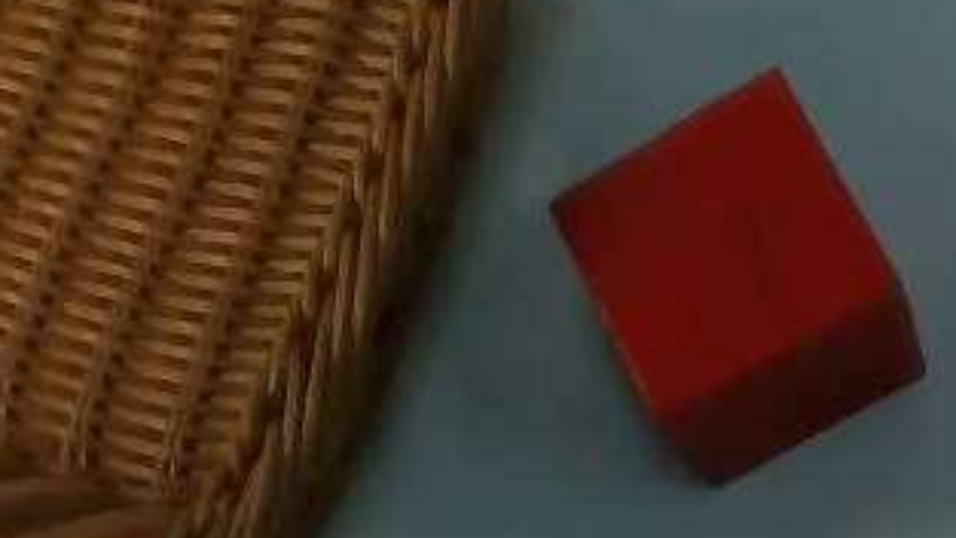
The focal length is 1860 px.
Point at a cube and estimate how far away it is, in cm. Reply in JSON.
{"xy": [740, 276], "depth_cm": 32.6}
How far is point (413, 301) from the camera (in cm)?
40.1
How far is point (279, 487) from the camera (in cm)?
32.9
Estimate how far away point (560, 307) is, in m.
0.392
